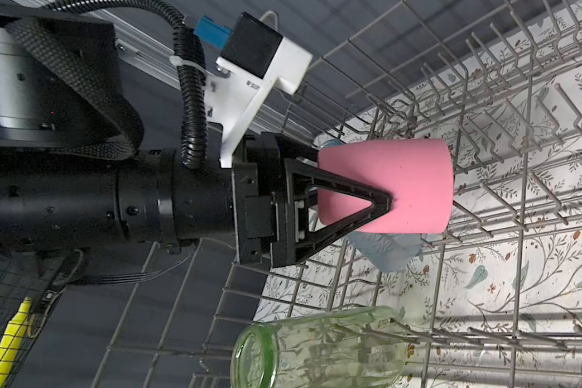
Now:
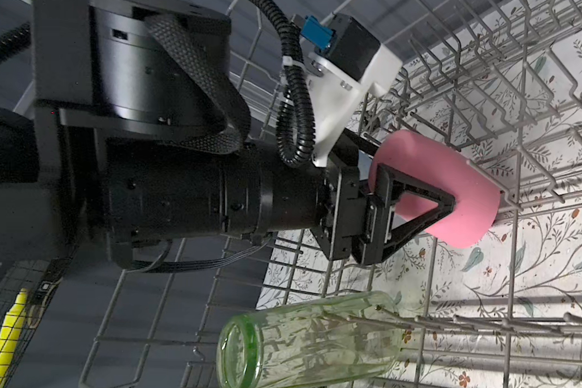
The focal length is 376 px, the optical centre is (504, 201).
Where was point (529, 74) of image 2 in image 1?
[534, 102]
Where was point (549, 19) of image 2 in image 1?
[553, 53]
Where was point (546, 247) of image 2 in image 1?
[548, 266]
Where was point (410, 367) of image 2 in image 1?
[414, 381]
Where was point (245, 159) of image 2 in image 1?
moved
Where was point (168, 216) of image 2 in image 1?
moved
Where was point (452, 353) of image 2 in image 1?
[456, 367]
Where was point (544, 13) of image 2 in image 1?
[548, 47]
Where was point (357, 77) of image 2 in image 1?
moved
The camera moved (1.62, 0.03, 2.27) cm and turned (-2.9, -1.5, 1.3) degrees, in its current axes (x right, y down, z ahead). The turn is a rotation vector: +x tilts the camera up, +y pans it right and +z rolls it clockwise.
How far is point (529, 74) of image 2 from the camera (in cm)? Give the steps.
In image 1: (534, 102)
Lens distortion: small, but non-square pixels can throw off triangulation
Depth ≈ 46.4 cm
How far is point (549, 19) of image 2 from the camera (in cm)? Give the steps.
In image 1: (553, 53)
Lens distortion: small, but non-square pixels can throw off triangulation
Depth ≈ 46.4 cm
